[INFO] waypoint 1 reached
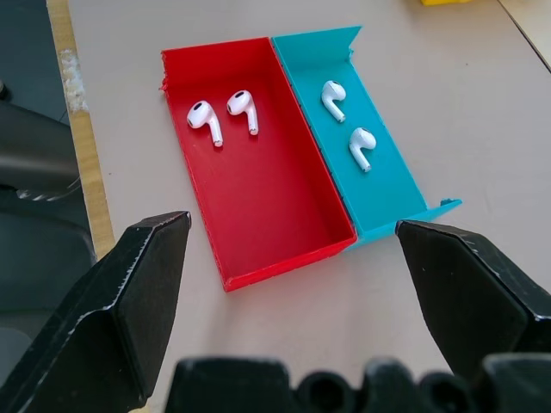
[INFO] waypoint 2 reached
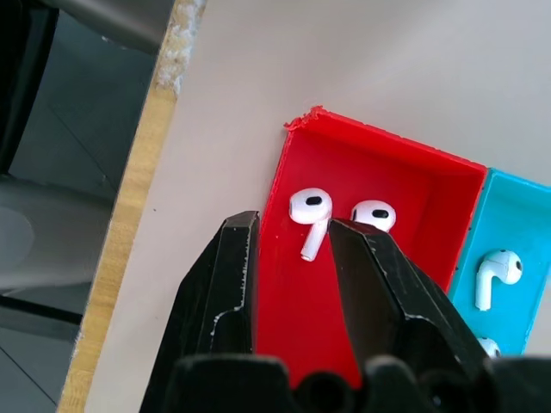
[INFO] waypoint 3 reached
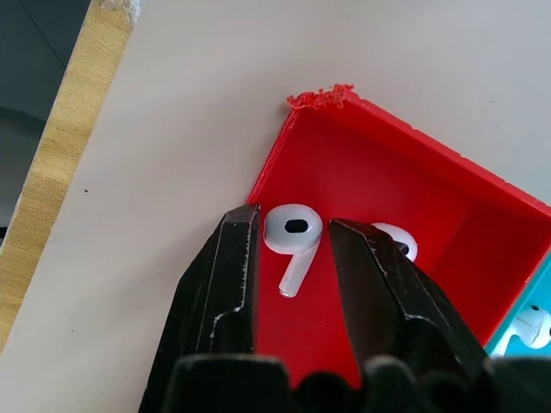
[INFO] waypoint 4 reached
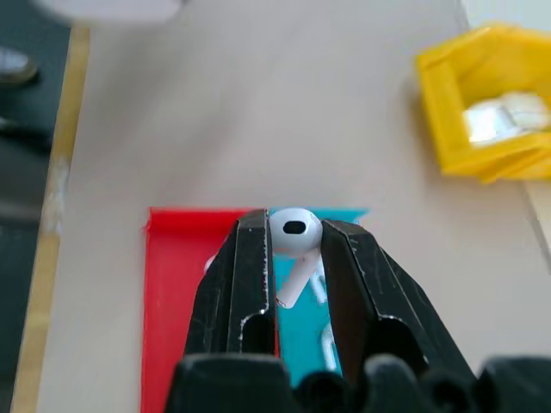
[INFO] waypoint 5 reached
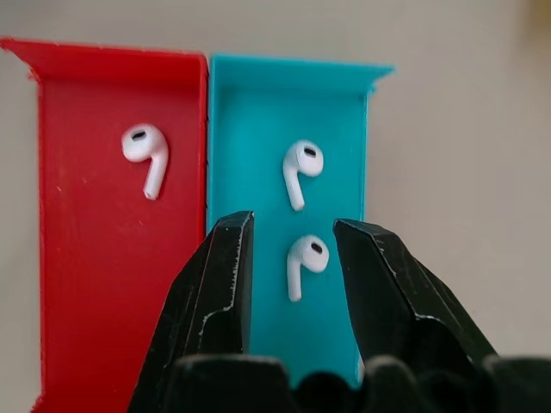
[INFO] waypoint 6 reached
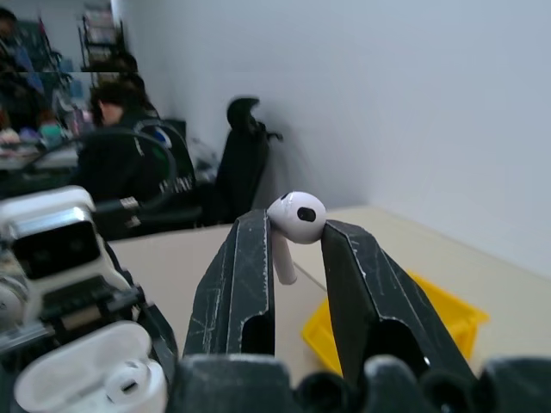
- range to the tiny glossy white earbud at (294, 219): 3.7 inches
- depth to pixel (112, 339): 6.7 inches
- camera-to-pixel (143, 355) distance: 6.8 inches
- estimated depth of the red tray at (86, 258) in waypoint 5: 6.2 inches
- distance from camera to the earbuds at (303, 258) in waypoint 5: 6.5 inches
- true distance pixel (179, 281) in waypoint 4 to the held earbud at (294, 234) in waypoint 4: 5.9 inches
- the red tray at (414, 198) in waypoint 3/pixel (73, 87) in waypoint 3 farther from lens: the red tray at (414, 198) in waypoint 3
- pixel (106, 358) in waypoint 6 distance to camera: 6.5 inches
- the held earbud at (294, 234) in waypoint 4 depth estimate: 3.8 inches
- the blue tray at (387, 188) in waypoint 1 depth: 9.8 inches
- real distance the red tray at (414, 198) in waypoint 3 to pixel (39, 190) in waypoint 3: 4.7 inches
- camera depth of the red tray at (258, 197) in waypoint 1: 8.8 inches
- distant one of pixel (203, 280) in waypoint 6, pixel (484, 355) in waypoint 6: pixel (484, 355) in waypoint 6
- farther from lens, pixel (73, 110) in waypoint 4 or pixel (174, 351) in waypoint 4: pixel (73, 110) in waypoint 4
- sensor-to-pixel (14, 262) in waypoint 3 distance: 4.1 inches
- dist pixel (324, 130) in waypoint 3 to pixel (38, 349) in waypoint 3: 4.7 inches
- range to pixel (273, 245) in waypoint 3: 4.1 inches
